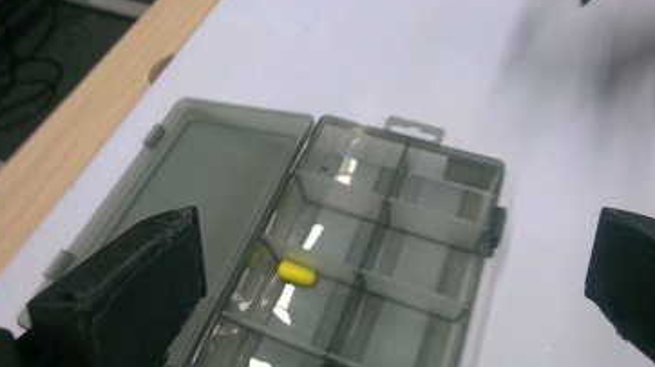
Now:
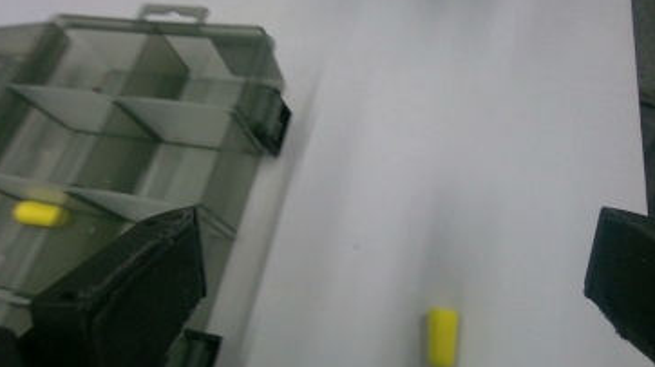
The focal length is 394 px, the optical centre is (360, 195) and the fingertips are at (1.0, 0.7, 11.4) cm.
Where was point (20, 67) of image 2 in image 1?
[300, 155]
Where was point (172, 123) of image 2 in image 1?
[416, 222]
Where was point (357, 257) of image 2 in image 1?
[556, 354]
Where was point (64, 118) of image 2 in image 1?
[317, 196]
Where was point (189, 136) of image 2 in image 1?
[428, 233]
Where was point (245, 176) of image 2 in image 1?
[471, 272]
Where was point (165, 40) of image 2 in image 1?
[406, 149]
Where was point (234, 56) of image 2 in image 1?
[459, 170]
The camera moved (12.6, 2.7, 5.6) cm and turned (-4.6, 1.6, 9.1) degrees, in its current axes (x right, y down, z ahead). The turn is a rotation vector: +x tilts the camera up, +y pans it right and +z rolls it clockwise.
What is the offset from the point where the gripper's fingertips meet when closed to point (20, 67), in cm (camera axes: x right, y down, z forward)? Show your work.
Match in image 1: (300, 155)
Lens distortion: small
Without the rotation = (300, 155) rotated by (4.6, -1.6, -9.1) degrees = (280, 134)
Shift in x = 280 − 20 = 260 px
Pixels from centre = 280 − 360 = -80 px
Depth = (focal length × move right − pixels from centre × move ahead) ÷ shift = (394 × 12.6 − (-80) × 5.6) ÷ 260 = (4964.4 − (-448)) ÷ 260 = 5412.4 ÷ 260 = 20.8 cm
Right of the camera ≈ -18.1 cm
Down from the camera ≈ -6.8 cm
From the fingertips = (right, down, depth) − fingertips = (-18.1, -6.8, 20.8) − (1.0, 0.7, 11.4) = (-19.1, -7.5, 9.4) cm
Between the fingers? no
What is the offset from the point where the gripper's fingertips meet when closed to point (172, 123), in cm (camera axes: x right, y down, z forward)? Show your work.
Match in image 1: (416, 222)
Lens distortion: small
Without the rotation = (416, 222) rotated by (4.6, -1.6, -9.1) degrees = (406, 182)
Shift in x = 406 − 172 = 234 px
Pixels from centre = 406 − 360 = 46 px
Depth = (focal length × move right − pixels from centre × move ahead) ÷ shift = (394 × 12.6 − 46 × 5.6) ÷ 234 = (4964.4 − 257.6) ÷ 234 = 4706.8 ÷ 234 = 20.1 cm
Right of the camera = (x − centre x) × depth ÷ focal length = (172 − 360) × 20.1 ÷ 394 = -9.6 cm
Down from the camera = (y − centre y) × depth ÷ focal length = (123 − 195) × 20.1 ÷ 394 = -3.7 cm
From the fingertips = (right, down, depth) − fingertips = (-9.6, -3.7, 20.1) − (1.0, 0.7, 11.4) = (-10.6, -4.4, 8.7) cm
Between the fingers? no
